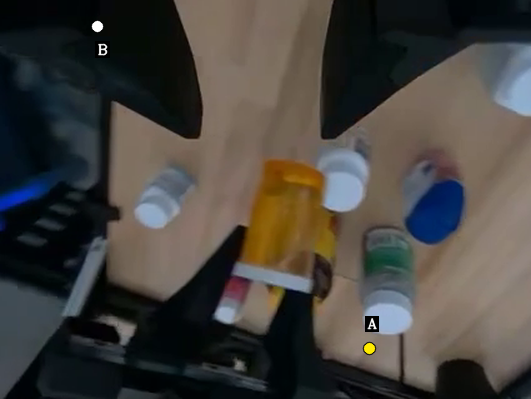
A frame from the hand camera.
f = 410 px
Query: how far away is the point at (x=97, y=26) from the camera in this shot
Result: 62 millimetres
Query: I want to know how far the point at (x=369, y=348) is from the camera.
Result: 720 millimetres
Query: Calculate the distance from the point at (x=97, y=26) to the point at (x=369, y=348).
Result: 751 millimetres
